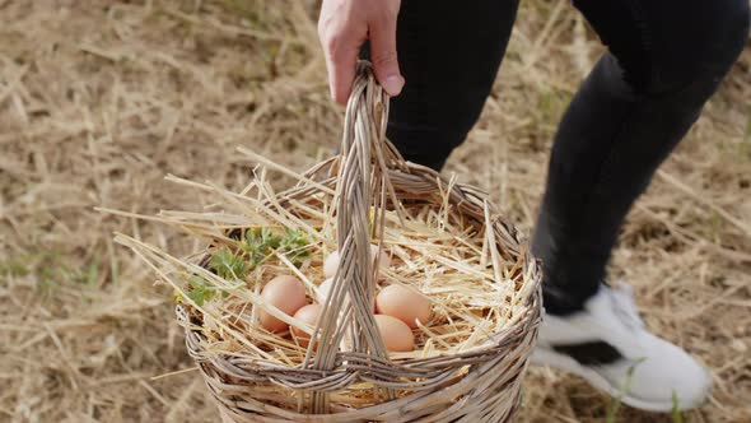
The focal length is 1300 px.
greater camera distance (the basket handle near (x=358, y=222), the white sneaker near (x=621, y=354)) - the white sneaker
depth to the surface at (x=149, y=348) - 1.84 meters
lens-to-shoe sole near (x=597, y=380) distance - 1.72 meters
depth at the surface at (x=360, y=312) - 1.23 meters
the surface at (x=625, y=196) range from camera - 1.57 meters
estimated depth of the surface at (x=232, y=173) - 2.20 meters
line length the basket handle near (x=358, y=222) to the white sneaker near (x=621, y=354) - 0.60 meters
